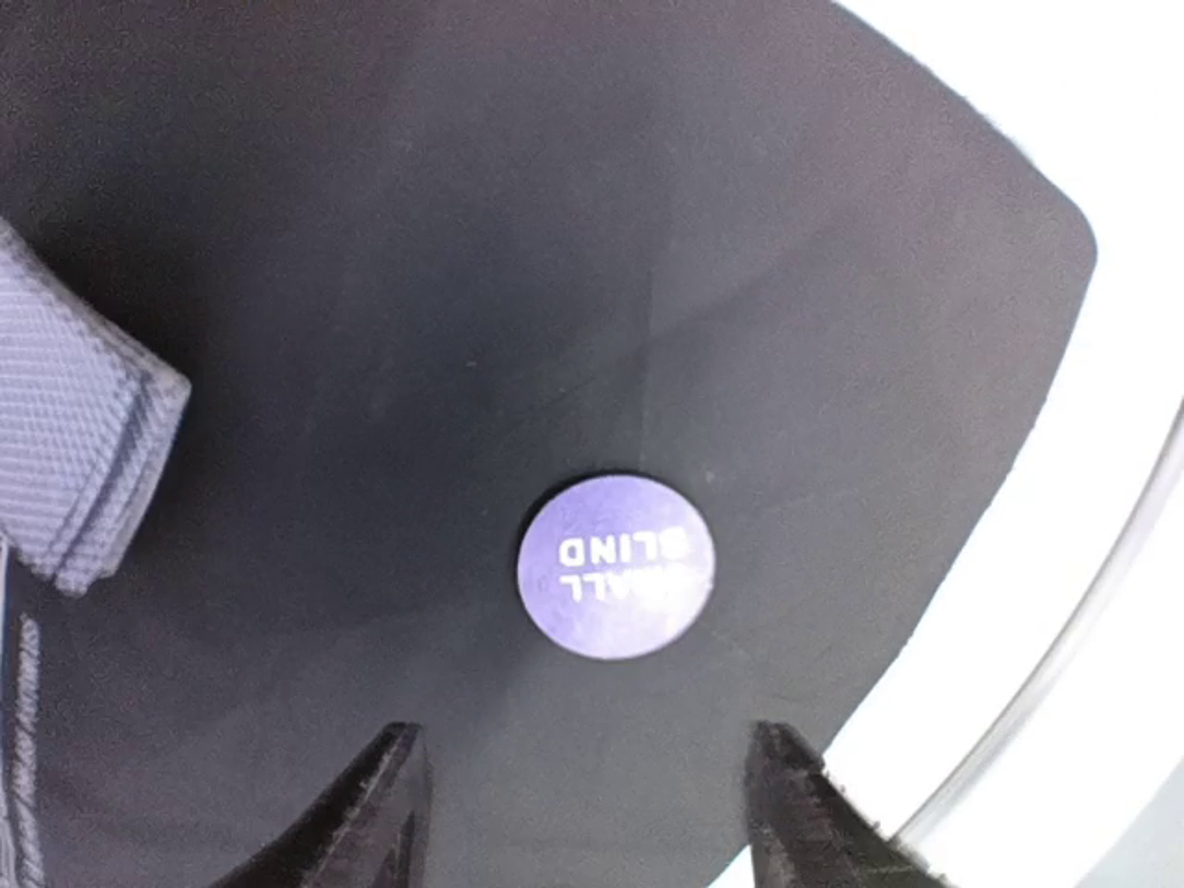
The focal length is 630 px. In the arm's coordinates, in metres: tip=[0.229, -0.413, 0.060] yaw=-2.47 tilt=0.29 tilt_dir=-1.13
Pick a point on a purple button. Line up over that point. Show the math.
Purple button: at (618, 554)
Where the gripper would land: (573, 613)
Gap right in the image ~ 0.011 m
Gap up in the image ~ 0.015 m
Image right, in the arm's axes = (cos(yaw), sin(yaw)) = (cos(-2.47), sin(-2.47)) = (-0.783, -0.622)
Image up, in the arm's axes = (-sin(yaw), cos(yaw)) = (0.622, -0.783)
Move = gap right * image right + gap up * image up = 0.011 * (-0.783, -0.622) + 0.015 * (0.622, -0.783) = (0.001, -0.019) m
New position = tip + move = (0.229, -0.413) + (0.001, -0.019) = (0.230, -0.432) m
Distance to move = sqrt(0.001**2 + (-0.019)**2) = 0.019 m
Lined up to begin with (within 0.02 m)? 0.019 < 0.02, so yes
